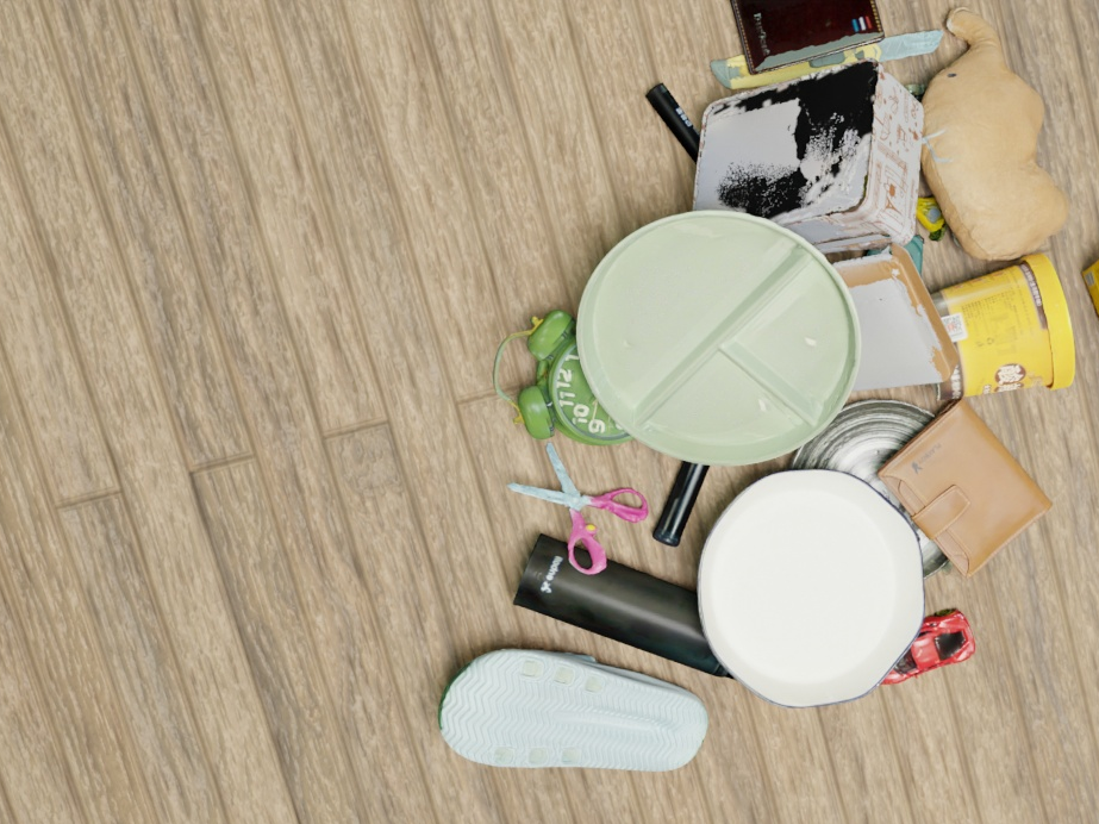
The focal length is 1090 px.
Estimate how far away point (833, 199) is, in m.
0.83
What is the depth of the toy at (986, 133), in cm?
94.4
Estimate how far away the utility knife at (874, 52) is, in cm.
97.1
